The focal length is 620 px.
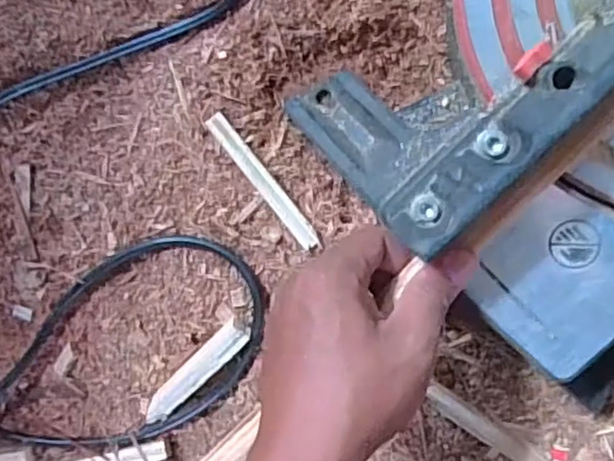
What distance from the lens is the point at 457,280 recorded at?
32.7cm

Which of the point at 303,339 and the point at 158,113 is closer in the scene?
the point at 303,339

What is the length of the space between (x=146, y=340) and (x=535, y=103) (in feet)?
0.990

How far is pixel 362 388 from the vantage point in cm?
28.2

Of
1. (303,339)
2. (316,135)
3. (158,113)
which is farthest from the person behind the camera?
(158,113)

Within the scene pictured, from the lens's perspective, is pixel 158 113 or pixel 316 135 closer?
pixel 316 135

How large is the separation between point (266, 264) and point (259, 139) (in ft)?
0.280

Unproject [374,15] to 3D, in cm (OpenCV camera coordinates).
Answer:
(4.2, -13.5, 38.7)

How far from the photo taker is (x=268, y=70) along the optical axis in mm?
411

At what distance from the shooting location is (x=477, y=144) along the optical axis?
32.4 cm

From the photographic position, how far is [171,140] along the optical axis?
0.426 meters

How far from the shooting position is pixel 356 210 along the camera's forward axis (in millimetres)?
416

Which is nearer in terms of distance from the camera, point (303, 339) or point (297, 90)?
point (303, 339)

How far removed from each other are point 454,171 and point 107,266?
10.26 inches

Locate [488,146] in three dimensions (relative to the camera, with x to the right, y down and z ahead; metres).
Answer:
(0.094, -0.043, 0.319)

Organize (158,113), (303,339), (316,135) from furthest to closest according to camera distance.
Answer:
(158,113) > (316,135) > (303,339)

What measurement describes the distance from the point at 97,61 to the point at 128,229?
119 mm

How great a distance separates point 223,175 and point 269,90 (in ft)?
0.215

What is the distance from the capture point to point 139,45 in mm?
423

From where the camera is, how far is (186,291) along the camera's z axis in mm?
433

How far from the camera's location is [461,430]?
42.8 centimetres

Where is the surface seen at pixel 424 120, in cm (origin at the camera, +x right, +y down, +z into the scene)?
(7.5, -7.0, 39.3)

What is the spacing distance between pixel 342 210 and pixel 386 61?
10.2 centimetres
